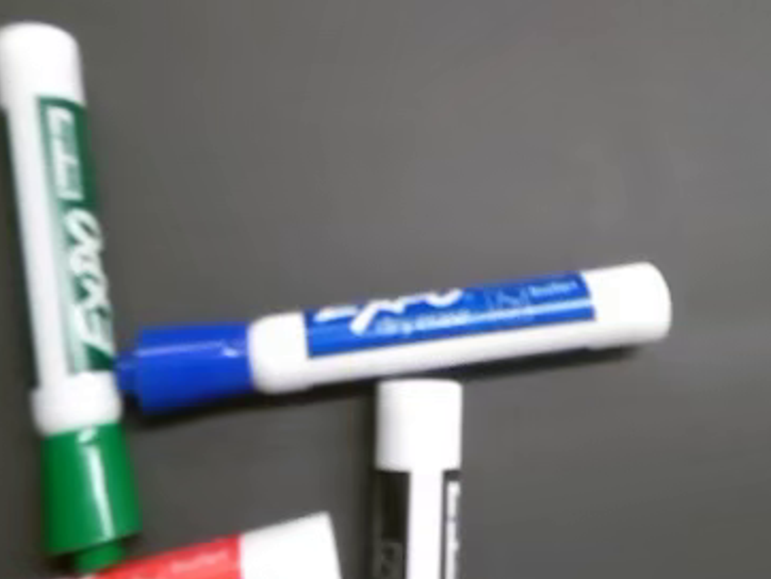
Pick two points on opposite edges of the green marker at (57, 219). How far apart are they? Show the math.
Actual size: about 11.9 cm
Edge pixels: (36, 24), (96, 570)
Apparent size = sqrt((96 - 36)^2 + (570 - 24)^2) = 549 px
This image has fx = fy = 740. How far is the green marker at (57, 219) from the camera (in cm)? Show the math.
Depth = focal length * actual size / apparent size = 740 * 11.9 / 549 = 16.0 cm
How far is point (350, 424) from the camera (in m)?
0.17
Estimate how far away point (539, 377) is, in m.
0.18
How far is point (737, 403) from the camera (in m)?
0.18
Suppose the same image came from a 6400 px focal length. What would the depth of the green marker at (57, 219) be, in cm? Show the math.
Depth = focal length * actual size / apparent size = 6400 * 11.9 / 549 = 138.7 cm
